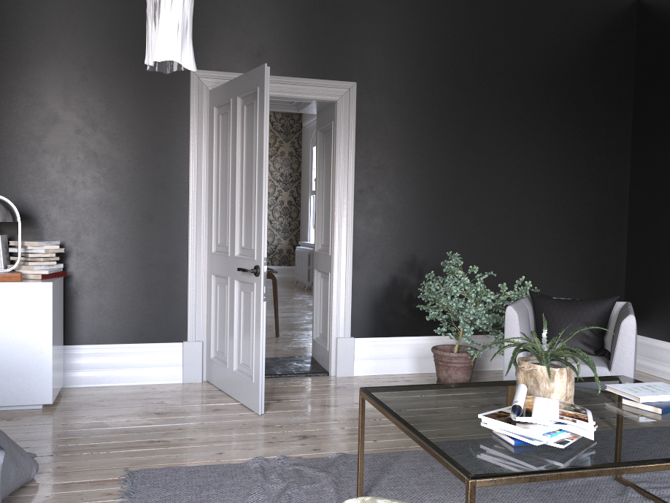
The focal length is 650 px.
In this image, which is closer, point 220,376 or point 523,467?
point 523,467

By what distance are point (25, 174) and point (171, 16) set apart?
10.6ft

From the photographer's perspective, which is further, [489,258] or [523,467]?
[489,258]

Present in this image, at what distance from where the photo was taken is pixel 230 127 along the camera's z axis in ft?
16.1

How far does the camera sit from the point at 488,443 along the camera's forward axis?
228 centimetres

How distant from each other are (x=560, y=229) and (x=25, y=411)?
479 centimetres

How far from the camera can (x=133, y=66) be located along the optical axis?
506 centimetres

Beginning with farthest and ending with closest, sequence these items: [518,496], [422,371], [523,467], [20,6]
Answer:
[422,371], [20,6], [518,496], [523,467]

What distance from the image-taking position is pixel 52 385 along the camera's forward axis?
440 cm

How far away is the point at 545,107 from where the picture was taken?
6.06 metres

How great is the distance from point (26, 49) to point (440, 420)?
165 inches

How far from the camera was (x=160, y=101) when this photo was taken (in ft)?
16.8

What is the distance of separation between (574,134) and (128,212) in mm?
4116

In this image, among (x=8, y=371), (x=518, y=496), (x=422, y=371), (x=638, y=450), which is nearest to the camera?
(x=638, y=450)

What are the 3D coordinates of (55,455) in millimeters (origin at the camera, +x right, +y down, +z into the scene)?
(-1558, 1141, 3574)

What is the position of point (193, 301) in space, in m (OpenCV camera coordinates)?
(-1.16, 0.41, 5.25)

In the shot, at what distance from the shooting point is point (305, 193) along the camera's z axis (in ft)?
46.9

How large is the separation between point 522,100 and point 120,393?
431 cm

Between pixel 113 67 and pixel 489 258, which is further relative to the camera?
pixel 489 258

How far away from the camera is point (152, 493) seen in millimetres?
3093

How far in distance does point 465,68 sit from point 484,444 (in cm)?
429

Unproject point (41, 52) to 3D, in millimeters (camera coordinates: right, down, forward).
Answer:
(-2223, -1511, 4874)

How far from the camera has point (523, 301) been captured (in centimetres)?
468
